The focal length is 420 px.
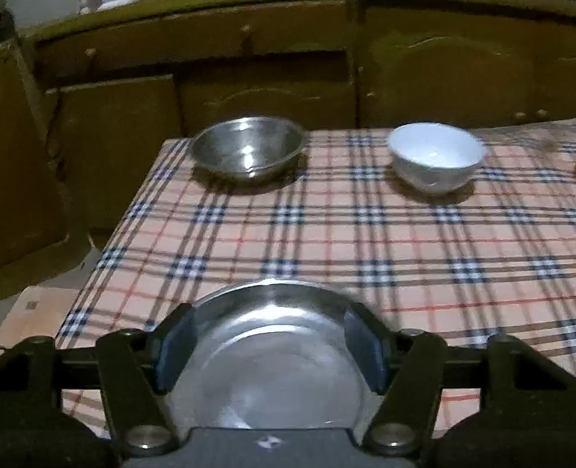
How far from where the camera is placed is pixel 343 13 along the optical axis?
706mm

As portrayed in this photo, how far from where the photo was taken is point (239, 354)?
1.194 feet

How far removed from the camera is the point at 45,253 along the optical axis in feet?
3.567

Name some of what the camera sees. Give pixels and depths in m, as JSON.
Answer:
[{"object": "wide steel plate", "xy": [269, 361], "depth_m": 0.358}, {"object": "steel bowl", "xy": [247, 147], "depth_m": 0.632}, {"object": "plaid table", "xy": [414, 261], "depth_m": 0.445}]

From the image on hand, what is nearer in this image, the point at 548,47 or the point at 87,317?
the point at 87,317

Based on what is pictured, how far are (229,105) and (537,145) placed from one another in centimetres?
63.4

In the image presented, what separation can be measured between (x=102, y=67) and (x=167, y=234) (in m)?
0.573

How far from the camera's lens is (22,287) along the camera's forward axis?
1085 millimetres

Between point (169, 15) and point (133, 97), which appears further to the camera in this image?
point (133, 97)

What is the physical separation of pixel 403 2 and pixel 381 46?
102 millimetres

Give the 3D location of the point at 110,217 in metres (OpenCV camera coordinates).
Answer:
(-0.499, -0.043, 1.095)

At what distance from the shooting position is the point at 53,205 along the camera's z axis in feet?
3.413

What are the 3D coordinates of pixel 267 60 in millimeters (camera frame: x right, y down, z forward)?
(-41, -356, 803)

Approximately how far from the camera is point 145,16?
2.485ft

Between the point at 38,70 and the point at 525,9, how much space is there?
1135 millimetres

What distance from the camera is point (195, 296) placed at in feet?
1.382

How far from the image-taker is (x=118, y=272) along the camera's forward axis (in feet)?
1.448

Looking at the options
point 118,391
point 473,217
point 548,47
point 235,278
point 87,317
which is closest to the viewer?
point 118,391
